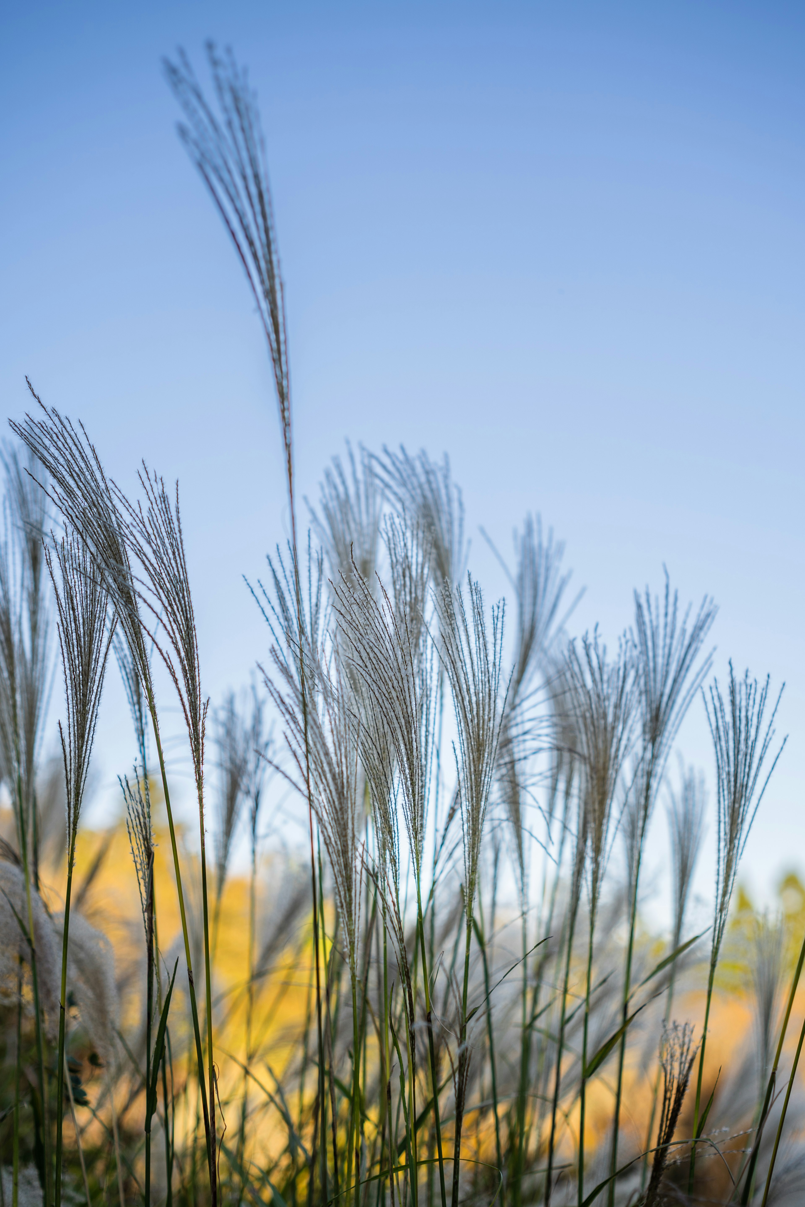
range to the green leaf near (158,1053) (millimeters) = 830
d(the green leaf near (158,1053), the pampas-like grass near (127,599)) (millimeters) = 412
